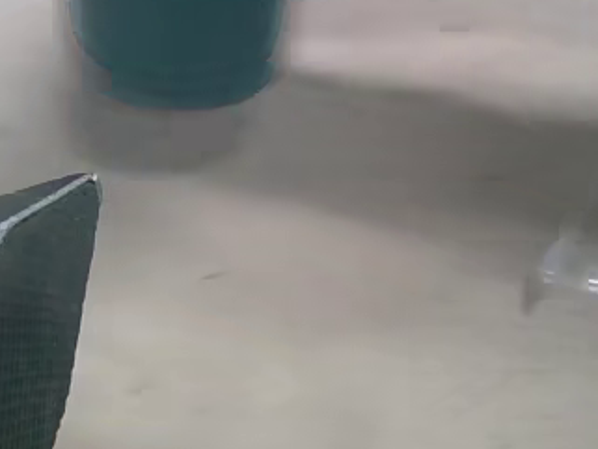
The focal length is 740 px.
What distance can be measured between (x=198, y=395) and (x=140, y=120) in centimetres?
11.9

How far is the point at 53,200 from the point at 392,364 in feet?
0.490

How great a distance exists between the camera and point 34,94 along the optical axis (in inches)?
11.41

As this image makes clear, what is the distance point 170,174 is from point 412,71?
0.376 feet

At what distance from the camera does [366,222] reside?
25.2cm

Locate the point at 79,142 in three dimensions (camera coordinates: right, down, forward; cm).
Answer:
(-8.2, -3.1, 27.2)

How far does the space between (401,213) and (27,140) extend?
141mm

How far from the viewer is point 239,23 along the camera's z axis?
0.829ft

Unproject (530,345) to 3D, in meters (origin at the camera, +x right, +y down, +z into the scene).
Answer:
(0.068, 0.036, 0.223)

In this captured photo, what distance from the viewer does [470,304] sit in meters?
0.232

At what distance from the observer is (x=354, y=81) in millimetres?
302

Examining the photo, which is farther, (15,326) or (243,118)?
(243,118)

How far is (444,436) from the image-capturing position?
0.666 ft

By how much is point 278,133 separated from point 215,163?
0.028 meters

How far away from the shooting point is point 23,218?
0.248 ft

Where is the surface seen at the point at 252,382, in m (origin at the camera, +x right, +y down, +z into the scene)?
(-0.013, 0.044, 0.210)

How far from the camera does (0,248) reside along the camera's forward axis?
0.071 meters

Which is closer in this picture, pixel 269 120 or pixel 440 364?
pixel 440 364

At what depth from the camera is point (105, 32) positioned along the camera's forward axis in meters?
0.252

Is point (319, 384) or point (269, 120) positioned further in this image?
point (269, 120)

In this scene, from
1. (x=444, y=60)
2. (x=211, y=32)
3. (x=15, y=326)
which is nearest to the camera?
(x=15, y=326)

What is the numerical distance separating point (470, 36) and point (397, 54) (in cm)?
4.0

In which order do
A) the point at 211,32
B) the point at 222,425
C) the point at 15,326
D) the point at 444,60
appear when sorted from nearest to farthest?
the point at 15,326, the point at 222,425, the point at 211,32, the point at 444,60
